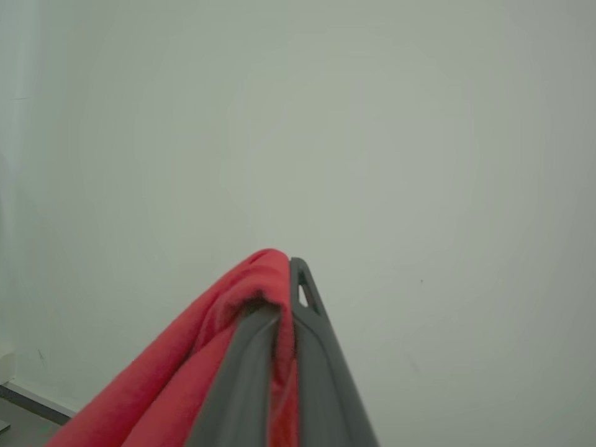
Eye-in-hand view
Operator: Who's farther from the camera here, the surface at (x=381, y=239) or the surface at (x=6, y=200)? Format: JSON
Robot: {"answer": "surface at (x=6, y=200)"}
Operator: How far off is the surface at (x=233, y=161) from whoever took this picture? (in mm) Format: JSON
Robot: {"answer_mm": 639}
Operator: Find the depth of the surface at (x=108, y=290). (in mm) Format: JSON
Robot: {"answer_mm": 711}
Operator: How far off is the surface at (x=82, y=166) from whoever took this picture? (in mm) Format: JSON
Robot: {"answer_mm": 714}
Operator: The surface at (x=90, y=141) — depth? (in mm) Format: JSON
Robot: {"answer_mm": 707}
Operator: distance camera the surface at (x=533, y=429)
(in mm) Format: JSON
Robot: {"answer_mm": 528}
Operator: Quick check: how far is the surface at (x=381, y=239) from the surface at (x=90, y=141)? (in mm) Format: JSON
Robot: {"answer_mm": 691}
